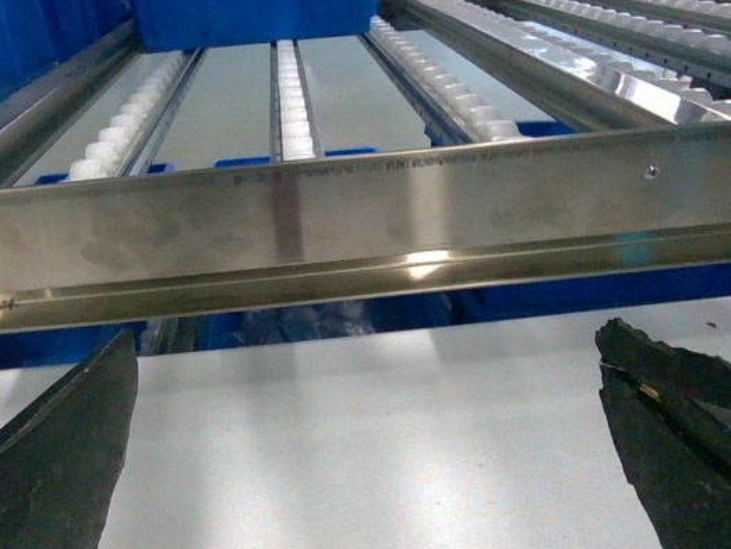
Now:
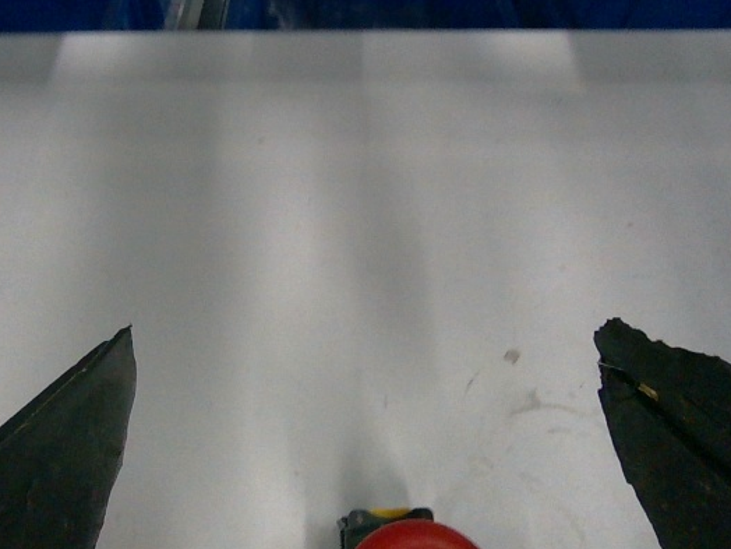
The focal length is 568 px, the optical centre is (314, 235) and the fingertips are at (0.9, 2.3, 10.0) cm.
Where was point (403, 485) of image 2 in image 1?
out of view
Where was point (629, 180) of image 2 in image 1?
[478, 432]
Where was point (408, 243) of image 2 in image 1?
[328, 497]
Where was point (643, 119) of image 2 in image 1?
[483, 386]
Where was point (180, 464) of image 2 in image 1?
out of view
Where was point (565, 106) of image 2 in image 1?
[431, 382]
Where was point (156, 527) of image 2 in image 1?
out of view
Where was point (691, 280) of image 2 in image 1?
[526, 501]
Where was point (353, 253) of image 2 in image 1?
[290, 509]
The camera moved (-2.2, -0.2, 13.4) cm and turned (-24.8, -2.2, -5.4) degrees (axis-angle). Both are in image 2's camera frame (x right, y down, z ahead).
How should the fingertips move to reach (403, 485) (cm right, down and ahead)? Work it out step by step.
Same point in image 1: out of view, so can't triangulate
Depth ~ 19.1 cm
Right of the camera = (x - centre x) * depth / focal length = (403 - 314) * 19.1 / 568 = 3.0 cm
Down from the camera = (y - centre y) * depth / focal length = (485 - 235) * 19.1 / 568 = 8.4 cm
Offset = (right, down, depth) - fingertips = (3.0, 8.4, 19.1) - (0.9, 2.3, 10.0) = (2.1, 6.1, 9.1) cm
Would closing now pinch that exact spot? no
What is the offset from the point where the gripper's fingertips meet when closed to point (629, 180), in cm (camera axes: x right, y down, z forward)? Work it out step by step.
Same point in image 1: (478, 432)
Lens distortion: small
Corrected for the turn = (478, 432) rotated by (24.8, 2.2, 5.4) degrees = (485, 194)
Shift in x = 485 - 629 = -144 px
Pixels from centre = 485 - 314 = 171 px
Depth = (focal length * move right - pixels from centre * move ahead) / shift = (568 * (-2.2) - 171 * 13.4) / (-144) = (-1249.6 - 2291.4) / (-144) = -3541 / (-144) = 24.6 cm
Right of the camera ~ 13.8 cm
Down from the camera ~ -2.4 cm
Offset = (right, down, depth) - fingertips = (13.8, -2.4, 24.6) - (0.9, 2.3, 10.0) = (12.9, -4.7, 14.6) cm
Would closing now pinch that exact spot? no
